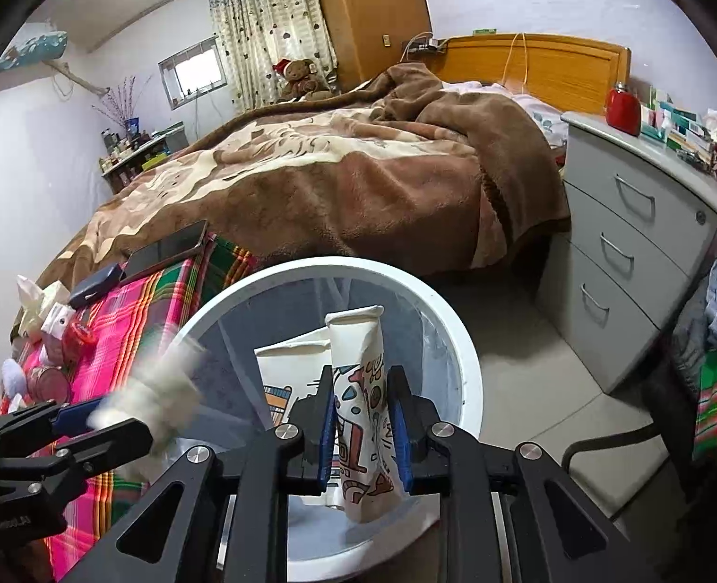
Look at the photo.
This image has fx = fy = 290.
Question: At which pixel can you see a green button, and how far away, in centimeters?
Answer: No green button visible

Question: Work out how far point (277,208) is from the camera's viewpoint.
Answer: Approx. 53.5 cm

Question: Give the pixel coordinates of the brown blanket.
Answer: (342,170)

